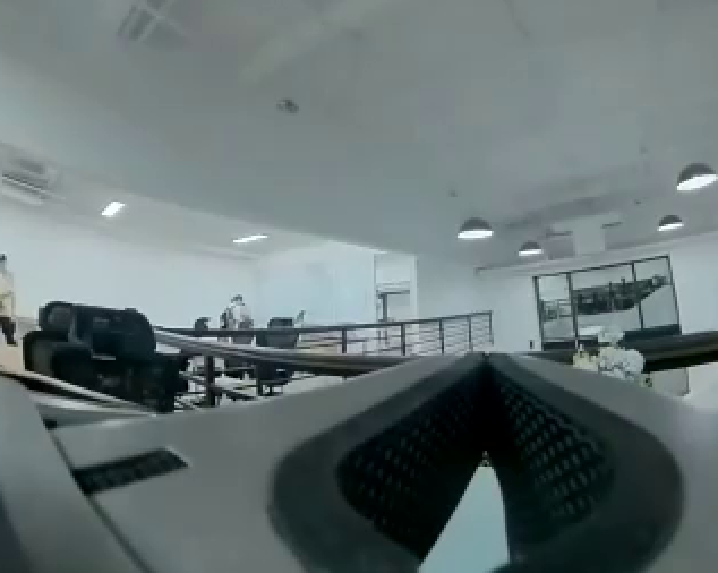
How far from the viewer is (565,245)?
5.50 metres

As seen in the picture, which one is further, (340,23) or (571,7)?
(340,23)

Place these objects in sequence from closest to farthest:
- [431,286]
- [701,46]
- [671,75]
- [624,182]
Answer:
[701,46], [671,75], [624,182], [431,286]

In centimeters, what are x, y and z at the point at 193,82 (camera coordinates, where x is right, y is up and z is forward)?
(-183.6, 190.8, 321.8)

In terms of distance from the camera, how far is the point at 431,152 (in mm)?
4236

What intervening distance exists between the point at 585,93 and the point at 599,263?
386.3 cm

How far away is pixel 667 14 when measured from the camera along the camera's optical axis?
1418 millimetres

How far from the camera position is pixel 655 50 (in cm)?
180.6

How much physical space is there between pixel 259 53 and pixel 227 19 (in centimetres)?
47.0

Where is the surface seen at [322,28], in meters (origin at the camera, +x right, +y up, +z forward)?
(-0.483, 2.177, 2.573)

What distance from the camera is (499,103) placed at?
121.96 inches

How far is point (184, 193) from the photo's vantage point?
137.41 inches

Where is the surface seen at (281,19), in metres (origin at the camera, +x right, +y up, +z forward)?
(-0.844, 2.184, 2.513)

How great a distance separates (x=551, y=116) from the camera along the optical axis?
3.10 m

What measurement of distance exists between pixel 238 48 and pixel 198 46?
16.81 inches

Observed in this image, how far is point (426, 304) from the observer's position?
21.042ft

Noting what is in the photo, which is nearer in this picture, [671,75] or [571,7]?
[571,7]

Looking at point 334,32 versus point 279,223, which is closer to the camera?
point 334,32

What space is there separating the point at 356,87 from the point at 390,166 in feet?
5.12

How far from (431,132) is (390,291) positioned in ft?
11.72

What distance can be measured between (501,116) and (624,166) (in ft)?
7.48

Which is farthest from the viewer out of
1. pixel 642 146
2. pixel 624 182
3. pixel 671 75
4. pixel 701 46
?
pixel 624 182

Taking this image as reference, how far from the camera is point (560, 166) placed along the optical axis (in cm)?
401.0
